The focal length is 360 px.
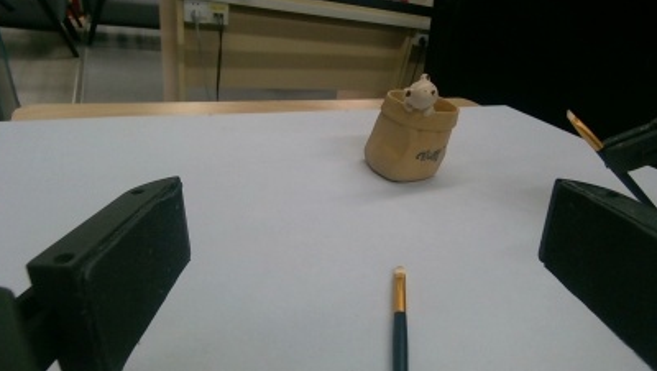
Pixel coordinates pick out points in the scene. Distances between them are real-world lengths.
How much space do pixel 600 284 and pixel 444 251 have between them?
0.206 meters

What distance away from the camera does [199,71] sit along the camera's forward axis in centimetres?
155.0

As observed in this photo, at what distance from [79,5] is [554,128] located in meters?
4.094

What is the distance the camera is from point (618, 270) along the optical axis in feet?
0.249

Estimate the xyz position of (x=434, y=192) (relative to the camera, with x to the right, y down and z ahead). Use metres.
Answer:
(0.108, 0.008, 0.365)

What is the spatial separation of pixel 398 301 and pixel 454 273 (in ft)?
0.212

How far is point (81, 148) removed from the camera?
32.1 cm

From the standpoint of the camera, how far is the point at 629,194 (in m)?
0.443

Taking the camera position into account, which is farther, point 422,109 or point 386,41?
point 386,41

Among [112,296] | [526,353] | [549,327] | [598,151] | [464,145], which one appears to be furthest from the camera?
[464,145]

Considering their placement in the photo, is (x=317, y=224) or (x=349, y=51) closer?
(x=317, y=224)

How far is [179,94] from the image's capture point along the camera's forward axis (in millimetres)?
1599

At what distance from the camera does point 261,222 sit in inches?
10.83

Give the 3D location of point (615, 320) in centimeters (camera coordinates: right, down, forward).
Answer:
(6.2, 2.9, 7.7)

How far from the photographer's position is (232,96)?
1.960 meters

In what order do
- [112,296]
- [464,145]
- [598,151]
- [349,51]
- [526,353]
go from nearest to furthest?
[112,296] < [526,353] < [598,151] < [464,145] < [349,51]

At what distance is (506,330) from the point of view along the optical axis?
22.3cm

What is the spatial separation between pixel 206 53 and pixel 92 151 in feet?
4.425

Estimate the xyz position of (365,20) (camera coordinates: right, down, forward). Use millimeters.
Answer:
(174, -777, 1674)

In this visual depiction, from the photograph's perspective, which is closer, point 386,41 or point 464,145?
point 464,145

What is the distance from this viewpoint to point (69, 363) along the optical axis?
61 mm

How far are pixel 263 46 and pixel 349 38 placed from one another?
17.09 inches

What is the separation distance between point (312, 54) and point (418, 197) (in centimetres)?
153.4
